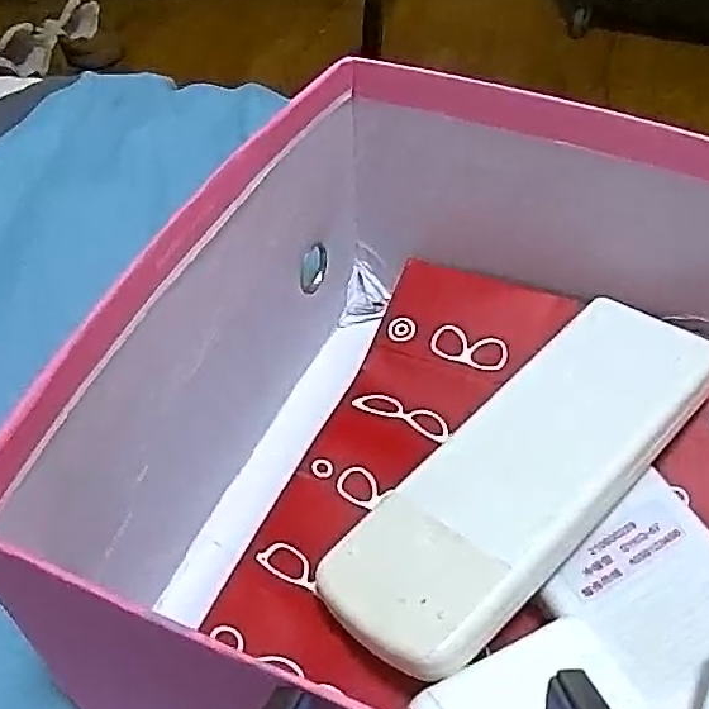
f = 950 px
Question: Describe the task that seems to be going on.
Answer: A gripper seems to be reaching into a pink box to pick up or put down one of the white devices.

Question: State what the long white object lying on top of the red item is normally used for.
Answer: controlling an appliance from a distance

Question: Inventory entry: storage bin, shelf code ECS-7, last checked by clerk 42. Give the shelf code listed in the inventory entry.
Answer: ECS-7

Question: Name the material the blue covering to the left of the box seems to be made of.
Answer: fabric

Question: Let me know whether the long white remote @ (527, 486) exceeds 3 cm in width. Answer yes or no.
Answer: yes

